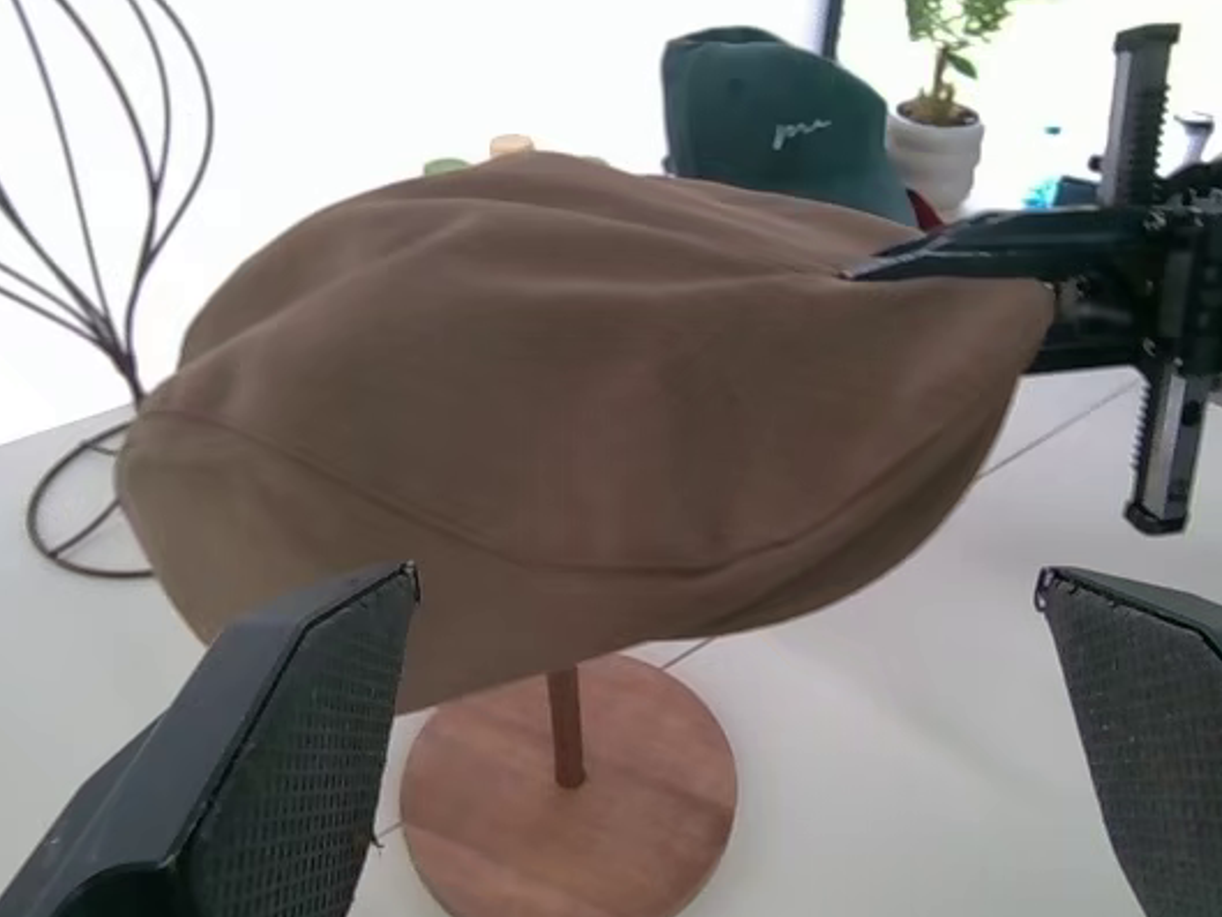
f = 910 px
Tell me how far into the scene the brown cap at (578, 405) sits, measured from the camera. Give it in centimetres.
About 18.9 cm.

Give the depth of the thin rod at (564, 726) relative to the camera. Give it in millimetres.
About 362 mm.

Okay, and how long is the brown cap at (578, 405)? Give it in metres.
About 0.213 m.

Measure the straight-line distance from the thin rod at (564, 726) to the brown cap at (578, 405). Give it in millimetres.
About 203 mm.

